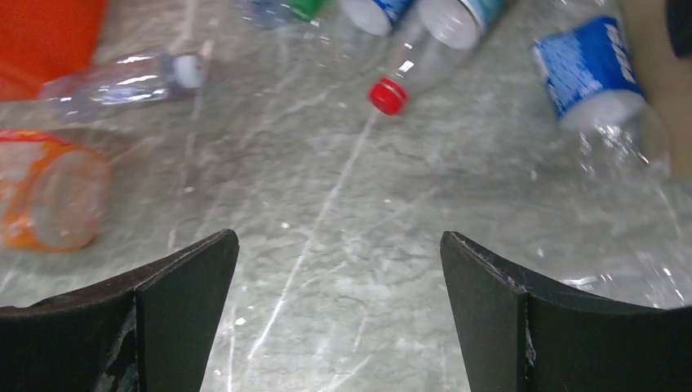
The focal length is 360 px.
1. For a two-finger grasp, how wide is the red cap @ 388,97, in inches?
Looks like 1.2 in.
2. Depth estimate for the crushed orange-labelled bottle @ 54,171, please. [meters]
It's roughly 0.313 m from the lens.
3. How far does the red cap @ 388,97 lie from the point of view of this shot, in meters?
Its depth is about 0.302 m.
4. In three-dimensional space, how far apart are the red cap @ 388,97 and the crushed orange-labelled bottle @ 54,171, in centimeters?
It's about 30.4 cm.
